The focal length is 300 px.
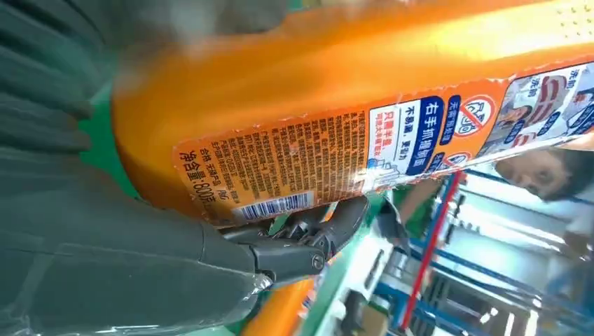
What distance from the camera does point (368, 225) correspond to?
91.3 cm

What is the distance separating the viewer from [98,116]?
0.22 meters
